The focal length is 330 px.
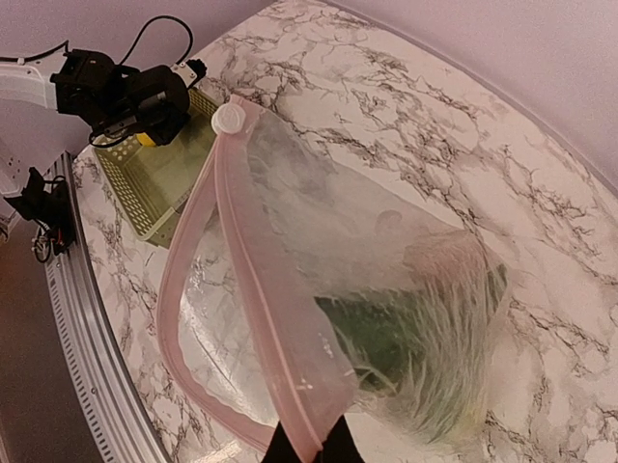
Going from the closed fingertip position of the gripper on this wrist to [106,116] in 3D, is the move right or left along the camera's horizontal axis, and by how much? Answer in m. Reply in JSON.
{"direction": "left", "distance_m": 0.252}

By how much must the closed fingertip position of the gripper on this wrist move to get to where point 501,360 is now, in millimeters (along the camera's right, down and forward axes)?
(221, 94, 211)

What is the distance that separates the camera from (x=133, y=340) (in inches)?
17.28

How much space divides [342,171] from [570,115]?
0.35 m

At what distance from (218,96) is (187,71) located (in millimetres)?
130

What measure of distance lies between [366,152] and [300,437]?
1.391 feet

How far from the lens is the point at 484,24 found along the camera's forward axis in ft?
1.23

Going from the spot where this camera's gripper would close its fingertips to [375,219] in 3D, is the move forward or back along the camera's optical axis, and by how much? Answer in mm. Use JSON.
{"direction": "forward", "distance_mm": 313}

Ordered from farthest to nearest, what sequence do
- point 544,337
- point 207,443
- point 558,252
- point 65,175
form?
point 65,175, point 207,443, point 558,252, point 544,337

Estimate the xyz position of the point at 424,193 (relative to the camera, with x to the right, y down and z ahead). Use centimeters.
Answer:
(15.7, -4.5, 40.5)

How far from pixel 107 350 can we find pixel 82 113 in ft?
1.17

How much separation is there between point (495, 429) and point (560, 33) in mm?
475

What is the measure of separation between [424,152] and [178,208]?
334 mm

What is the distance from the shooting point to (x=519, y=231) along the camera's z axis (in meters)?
0.35

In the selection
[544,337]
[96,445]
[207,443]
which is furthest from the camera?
[96,445]

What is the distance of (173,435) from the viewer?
36.7cm

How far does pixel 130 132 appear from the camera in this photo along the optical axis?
16.08 inches

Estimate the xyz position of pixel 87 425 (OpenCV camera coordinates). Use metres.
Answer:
(-0.351, 0.324, 0.402)

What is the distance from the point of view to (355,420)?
325 millimetres

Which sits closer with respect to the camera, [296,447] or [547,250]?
[296,447]

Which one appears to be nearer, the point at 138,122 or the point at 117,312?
the point at 138,122

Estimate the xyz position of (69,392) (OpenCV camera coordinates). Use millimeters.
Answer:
(-406, 285, 435)

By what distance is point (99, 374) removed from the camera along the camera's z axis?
43.2 centimetres

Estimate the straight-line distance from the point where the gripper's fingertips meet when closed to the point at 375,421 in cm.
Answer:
29.0

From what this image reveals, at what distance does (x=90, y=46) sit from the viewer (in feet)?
1.90

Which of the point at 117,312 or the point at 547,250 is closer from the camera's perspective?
the point at 547,250

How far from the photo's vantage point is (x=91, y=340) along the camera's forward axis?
0.46 meters
